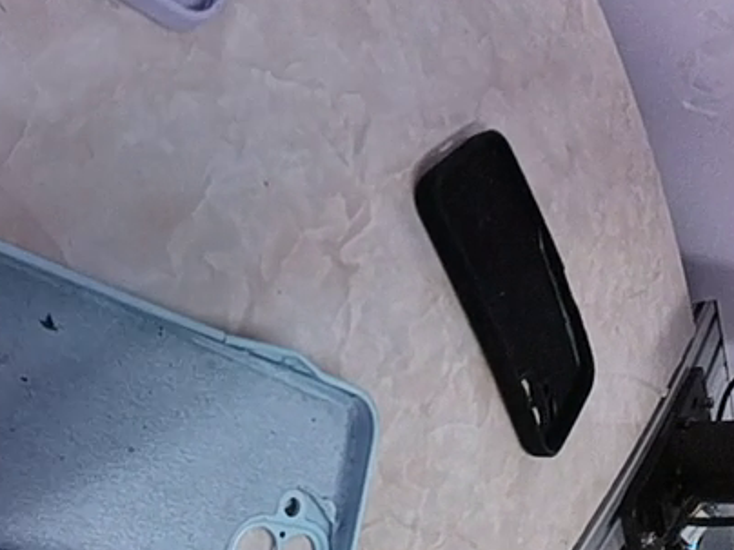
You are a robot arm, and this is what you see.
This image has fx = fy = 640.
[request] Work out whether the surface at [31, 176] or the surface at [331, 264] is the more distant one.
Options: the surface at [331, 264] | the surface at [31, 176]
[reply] the surface at [331, 264]
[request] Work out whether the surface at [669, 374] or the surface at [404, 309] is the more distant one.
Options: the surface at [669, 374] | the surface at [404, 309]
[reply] the surface at [669, 374]
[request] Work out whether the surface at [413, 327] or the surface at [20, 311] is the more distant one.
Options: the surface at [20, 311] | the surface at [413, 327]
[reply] the surface at [413, 327]
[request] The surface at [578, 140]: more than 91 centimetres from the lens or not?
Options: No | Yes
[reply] No
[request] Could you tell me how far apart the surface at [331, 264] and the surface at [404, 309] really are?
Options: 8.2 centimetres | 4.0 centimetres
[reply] 4.0 centimetres
